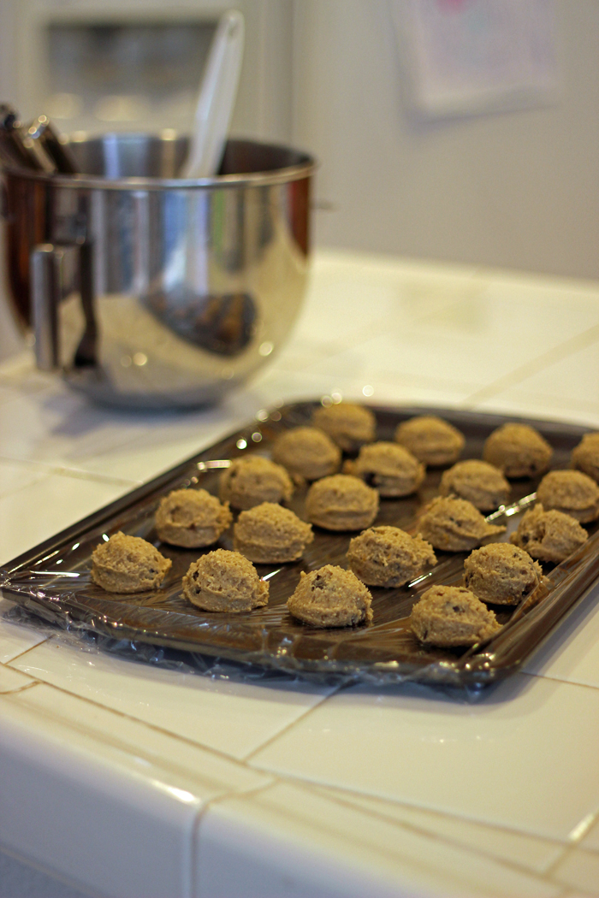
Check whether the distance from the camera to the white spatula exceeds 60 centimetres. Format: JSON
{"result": true}

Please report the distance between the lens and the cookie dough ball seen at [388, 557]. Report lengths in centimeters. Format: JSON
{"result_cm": 77.8}

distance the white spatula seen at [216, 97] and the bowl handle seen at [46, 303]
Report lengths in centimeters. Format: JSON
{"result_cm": 19.5}

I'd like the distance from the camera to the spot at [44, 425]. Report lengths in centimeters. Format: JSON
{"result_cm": 104.0}

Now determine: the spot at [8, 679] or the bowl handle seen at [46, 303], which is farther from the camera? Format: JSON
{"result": "bowl handle seen at [46, 303]"}

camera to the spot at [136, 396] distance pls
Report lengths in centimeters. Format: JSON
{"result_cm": 102.5}

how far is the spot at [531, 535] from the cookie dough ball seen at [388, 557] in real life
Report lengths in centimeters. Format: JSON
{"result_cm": 8.5}

